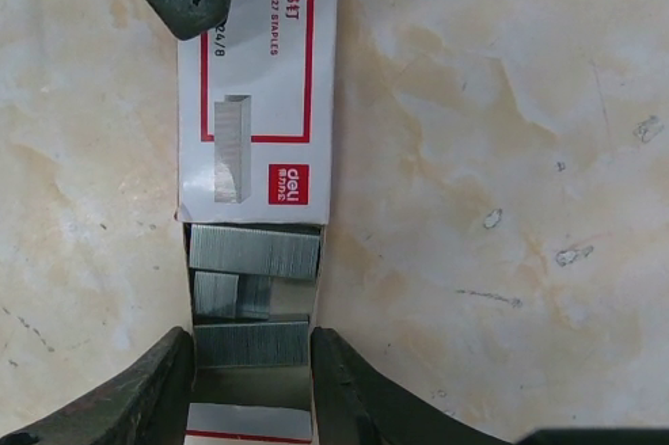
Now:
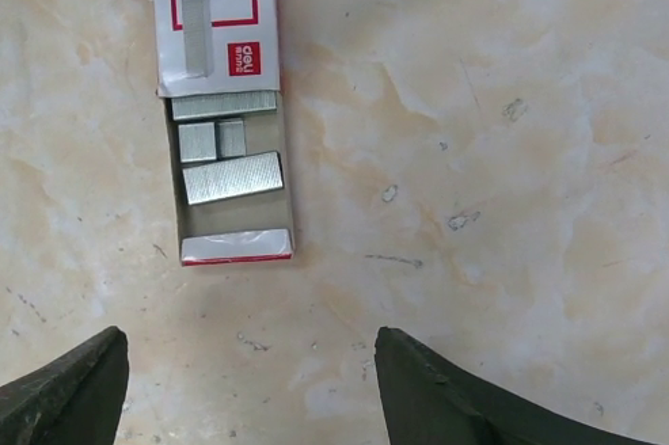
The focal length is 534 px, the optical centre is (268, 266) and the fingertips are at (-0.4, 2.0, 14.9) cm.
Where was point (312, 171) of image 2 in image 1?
[403, 186]
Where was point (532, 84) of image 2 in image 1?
out of view
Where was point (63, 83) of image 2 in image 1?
[89, 50]
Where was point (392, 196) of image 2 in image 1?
[495, 222]
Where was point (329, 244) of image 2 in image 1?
[415, 275]
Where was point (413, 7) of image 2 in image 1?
out of view
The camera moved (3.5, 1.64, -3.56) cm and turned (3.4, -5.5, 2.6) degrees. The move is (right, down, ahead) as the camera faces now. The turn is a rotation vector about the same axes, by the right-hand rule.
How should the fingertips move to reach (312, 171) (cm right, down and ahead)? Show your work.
Match in image 1: (403, 186)
Lens distortion: small
With the camera's turn undone = (403, 186) rotated by (-3.4, 5.5, -2.6) degrees = (455, 209)
Parallax in x = 455 - 312 = 143 px
Pixels from centre = 455 - 268 = 187 px
Depth = (focal length * move right - pixels from centre * move ahead) / parallax = (534 * 3.5 - 187 * (-3.56)) / 143 = (1869 - (-665.72)) / 143 = 2534.72 / 143 = 17.7 cm
Right of the camera = (x - centre x) * depth / focal length = (312 - 268) * 17.7 / 534 = 1.5 cm
Down from the camera = (y - centre y) * depth / focal length = (171 - 266) * 17.7 / 534 = -3.1 cm
Offset = (right, down, depth) - fingertips = (1.5, -3.1, 17.7) - (-0.4, 2.0, 14.9) = (1.9, -5.1, 2.8) cm
Would the fingertips close on that exact spot? no
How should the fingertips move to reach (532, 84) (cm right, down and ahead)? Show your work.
Match in image 1: out of view, so can't triangulate
Depth: about 16.8 cm
Right of the camera = (x - centre x) * depth / focal length = (532 - 268) * 16.8 / 534 = 8.3 cm
Down from the camera = (y - centre y) * depth / focal length = (84 - 266) * 16.8 / 534 = -5.7 cm
Offset = (right, down, depth) - fingertips = (8.3, -5.7, 16.8) - (-0.4, 2.0, 14.9) = (8.7, -7.7, 1.9) cm
Would the fingertips close on that exact spot? no
